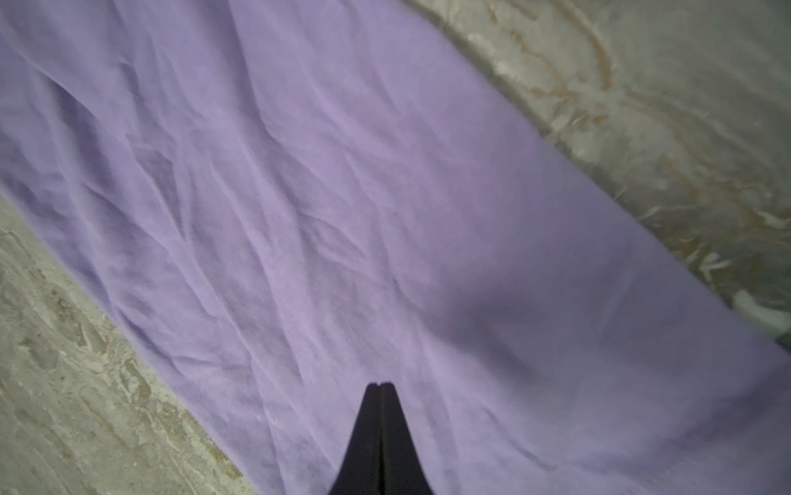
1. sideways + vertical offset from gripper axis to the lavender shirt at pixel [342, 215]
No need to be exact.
Left: 0.02 m, up: 0.04 m.
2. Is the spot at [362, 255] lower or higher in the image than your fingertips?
Higher.
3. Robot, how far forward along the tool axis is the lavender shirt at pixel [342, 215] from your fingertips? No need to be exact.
Roughly 0.06 m.
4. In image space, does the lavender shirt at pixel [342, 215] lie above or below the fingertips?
Above.
